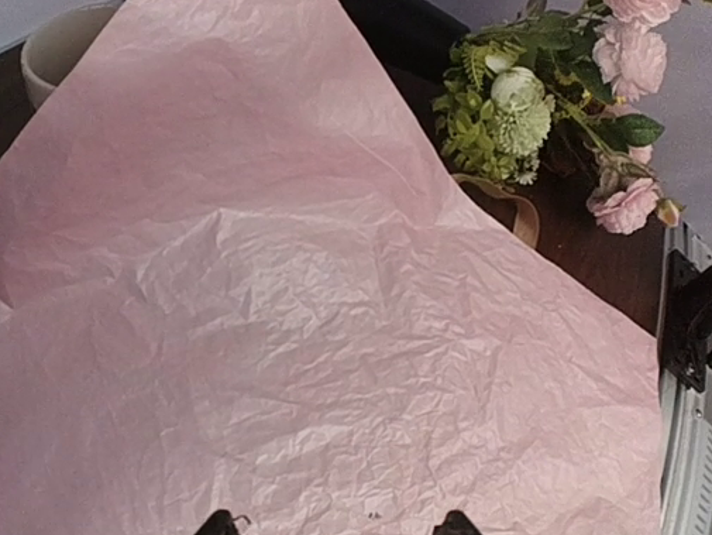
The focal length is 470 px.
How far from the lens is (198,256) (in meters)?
0.285

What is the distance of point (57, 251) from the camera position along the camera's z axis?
23.5 cm

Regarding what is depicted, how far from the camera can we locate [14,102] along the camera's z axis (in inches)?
12.92

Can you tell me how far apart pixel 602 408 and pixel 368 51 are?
1.062 ft

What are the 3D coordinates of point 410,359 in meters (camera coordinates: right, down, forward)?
(0.037, 0.061, 0.312)

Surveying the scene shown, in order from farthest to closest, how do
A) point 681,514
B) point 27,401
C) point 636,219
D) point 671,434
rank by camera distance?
1. point 636,219
2. point 671,434
3. point 681,514
4. point 27,401

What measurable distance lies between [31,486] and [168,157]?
7.63 inches

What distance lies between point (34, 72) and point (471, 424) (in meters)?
0.333

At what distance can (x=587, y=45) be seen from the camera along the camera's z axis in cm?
35.4

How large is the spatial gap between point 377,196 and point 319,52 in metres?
0.128

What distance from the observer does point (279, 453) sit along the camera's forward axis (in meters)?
0.253

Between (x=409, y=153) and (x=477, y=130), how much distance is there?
0.383 ft

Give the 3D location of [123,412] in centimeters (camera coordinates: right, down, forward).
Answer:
(-13.0, 8.1, 23.5)

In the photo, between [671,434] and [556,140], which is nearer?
[671,434]

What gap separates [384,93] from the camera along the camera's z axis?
0.283 metres

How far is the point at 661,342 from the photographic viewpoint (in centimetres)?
42.3

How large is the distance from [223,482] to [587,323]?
1.080ft

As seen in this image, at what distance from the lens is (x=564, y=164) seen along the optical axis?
50.3cm

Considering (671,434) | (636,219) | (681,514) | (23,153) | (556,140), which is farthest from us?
(556,140)

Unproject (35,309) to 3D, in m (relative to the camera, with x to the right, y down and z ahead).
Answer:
(-0.196, 0.024, 0.245)

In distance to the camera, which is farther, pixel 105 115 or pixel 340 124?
pixel 340 124

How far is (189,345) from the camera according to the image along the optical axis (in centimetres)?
27.0

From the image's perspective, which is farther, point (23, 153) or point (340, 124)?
point (340, 124)
